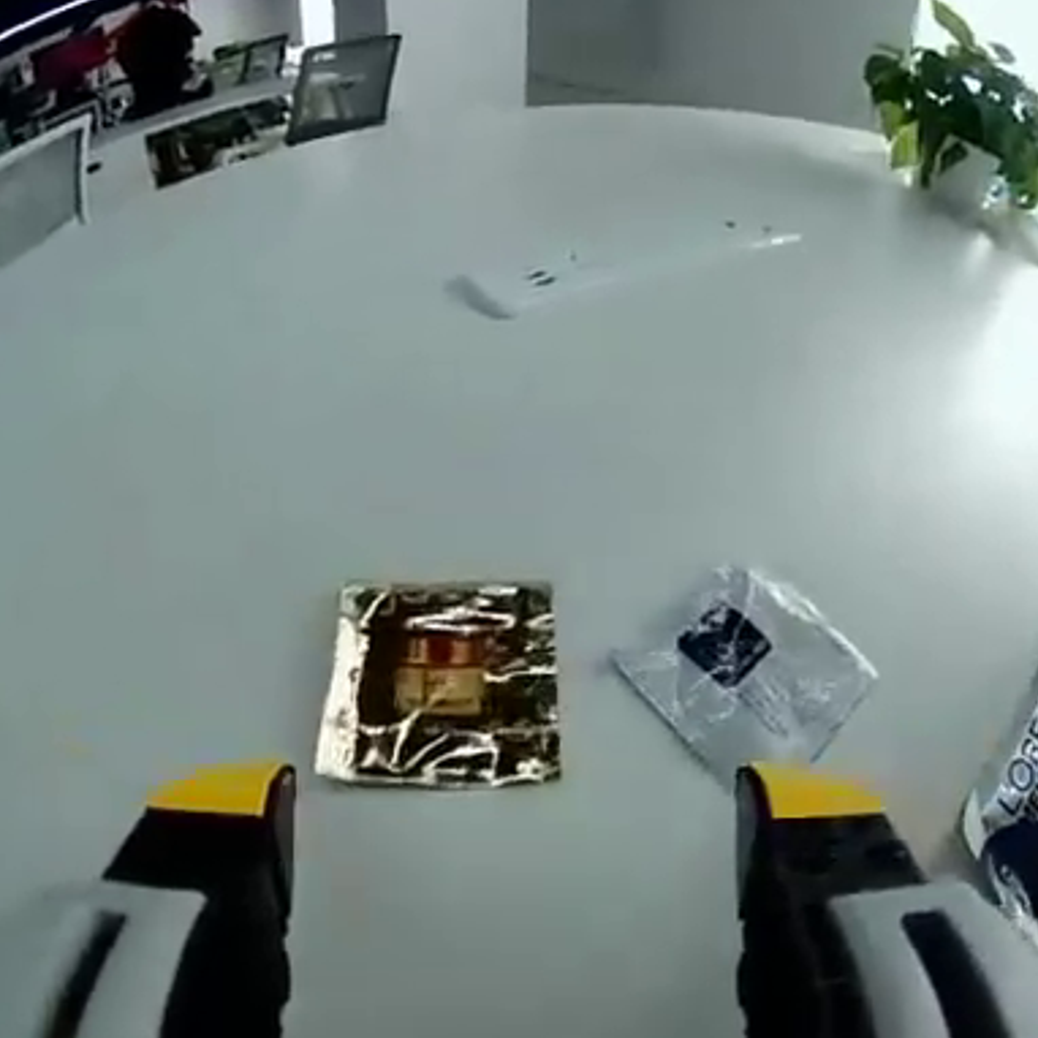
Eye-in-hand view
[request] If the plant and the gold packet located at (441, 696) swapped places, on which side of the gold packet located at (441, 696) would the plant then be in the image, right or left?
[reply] left
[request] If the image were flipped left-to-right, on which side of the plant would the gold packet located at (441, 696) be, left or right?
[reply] right
